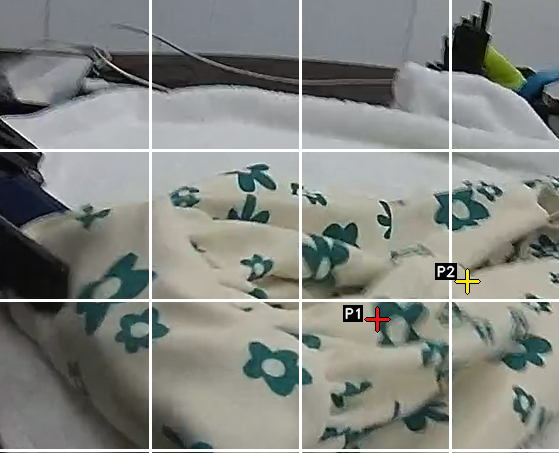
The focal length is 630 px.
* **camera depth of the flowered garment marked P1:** 0.19 m
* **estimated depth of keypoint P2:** 0.22 m
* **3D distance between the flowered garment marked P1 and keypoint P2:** 0.05 m
